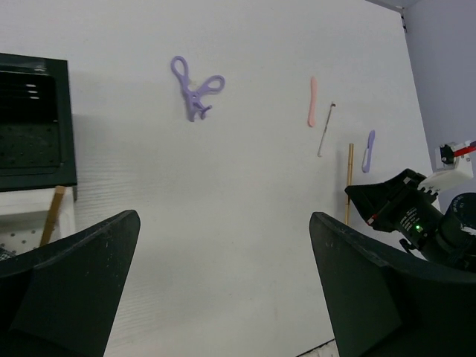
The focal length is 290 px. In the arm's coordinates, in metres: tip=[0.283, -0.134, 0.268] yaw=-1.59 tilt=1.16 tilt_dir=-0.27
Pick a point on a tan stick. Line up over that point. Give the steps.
Tan stick: pixel (53, 212)
Where the gripper would land: (132, 232)
Error right in the image ~ -0.081 m
Error up in the image ~ 0.008 m
Image right, in the arm's axes = (cos(yaw), sin(yaw)) = (cos(-1.59), sin(-1.59)) = (-0.019, -1.000)
Image up, in the arm's axes = (-sin(yaw), cos(yaw)) = (1.000, -0.019)
Move = error right * image right + error up * image up = -0.081 * (-0.019, -1.000) + 0.008 * (1.000, -0.019) = (0.010, 0.081) m
Target = tip + move = (0.283, -0.134) + (0.010, 0.081) = (0.293, -0.053) m
Distance to move = sqrt(0.010**2 + 0.081**2) = 0.082 m
Lined up before moving (within 0.02 m)? 0.082 >= 0.02, so no
